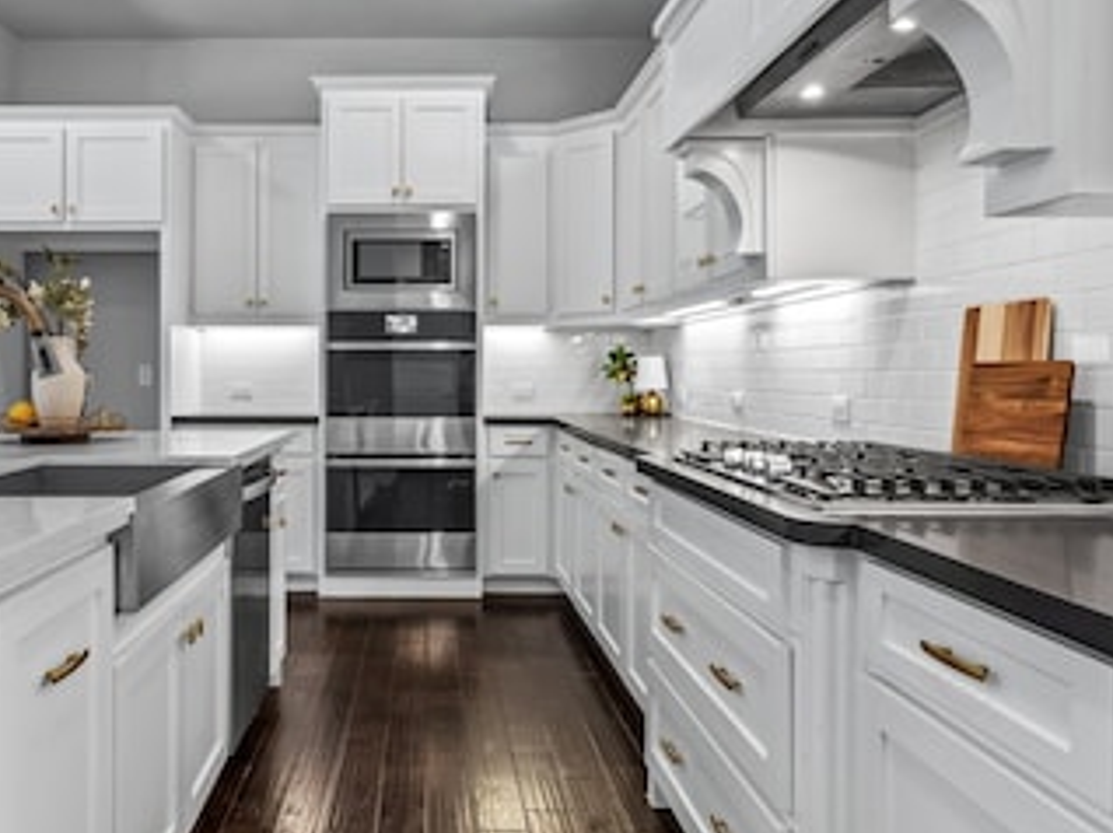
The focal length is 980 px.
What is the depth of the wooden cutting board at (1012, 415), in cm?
204.7
